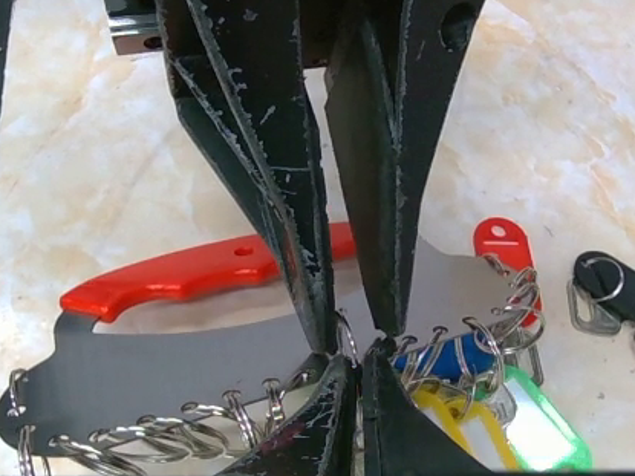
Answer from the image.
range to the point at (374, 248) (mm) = 142
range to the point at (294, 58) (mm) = 111
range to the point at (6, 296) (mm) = 214
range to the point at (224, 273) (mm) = 203
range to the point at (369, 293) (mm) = 151
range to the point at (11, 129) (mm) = 252
